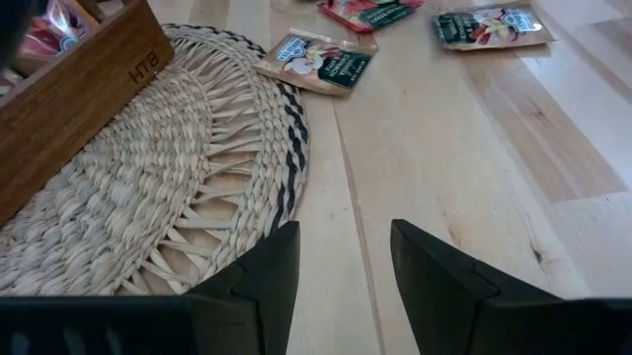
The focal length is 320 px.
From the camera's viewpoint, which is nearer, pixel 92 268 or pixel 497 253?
pixel 497 253

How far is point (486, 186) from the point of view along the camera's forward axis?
0.166m

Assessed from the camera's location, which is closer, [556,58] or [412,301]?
[412,301]

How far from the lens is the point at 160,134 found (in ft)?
0.724

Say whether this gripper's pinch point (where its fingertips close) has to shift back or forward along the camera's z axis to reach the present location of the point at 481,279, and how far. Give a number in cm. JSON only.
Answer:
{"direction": "back", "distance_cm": 4.5}

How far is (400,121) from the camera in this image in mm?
202

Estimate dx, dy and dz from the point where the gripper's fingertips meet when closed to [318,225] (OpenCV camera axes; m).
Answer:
(-0.010, 0.004, 0.057)

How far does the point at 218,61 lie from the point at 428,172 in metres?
0.190

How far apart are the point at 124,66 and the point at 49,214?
0.369ft

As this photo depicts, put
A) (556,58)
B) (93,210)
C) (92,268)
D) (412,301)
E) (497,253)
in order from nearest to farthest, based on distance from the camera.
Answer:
(412,301) < (497,253) < (92,268) < (93,210) < (556,58)

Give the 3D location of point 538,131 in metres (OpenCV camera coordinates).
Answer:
(0.127, -0.028, 0.182)

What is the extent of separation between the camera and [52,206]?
196 mm

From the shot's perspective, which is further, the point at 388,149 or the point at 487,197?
the point at 388,149

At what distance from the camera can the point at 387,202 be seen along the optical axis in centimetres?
16.9

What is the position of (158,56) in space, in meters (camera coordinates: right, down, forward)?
(-0.128, -0.100, 0.255)

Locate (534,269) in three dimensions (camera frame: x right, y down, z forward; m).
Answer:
(0.095, 0.039, 0.138)

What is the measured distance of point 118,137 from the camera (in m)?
0.225

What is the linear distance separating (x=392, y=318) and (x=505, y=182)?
9.3cm

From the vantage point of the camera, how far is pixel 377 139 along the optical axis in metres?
0.196

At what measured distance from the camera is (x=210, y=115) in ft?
0.735

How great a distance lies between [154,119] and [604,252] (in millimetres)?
271

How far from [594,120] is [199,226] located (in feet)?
0.750

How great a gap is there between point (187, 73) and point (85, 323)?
25.9 cm

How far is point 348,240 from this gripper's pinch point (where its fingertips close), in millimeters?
51

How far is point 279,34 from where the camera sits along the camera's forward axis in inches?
11.26

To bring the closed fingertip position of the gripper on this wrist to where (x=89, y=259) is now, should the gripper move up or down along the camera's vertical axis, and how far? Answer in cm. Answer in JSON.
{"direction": "down", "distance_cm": 2.3}

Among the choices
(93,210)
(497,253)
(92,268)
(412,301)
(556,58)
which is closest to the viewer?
(412,301)
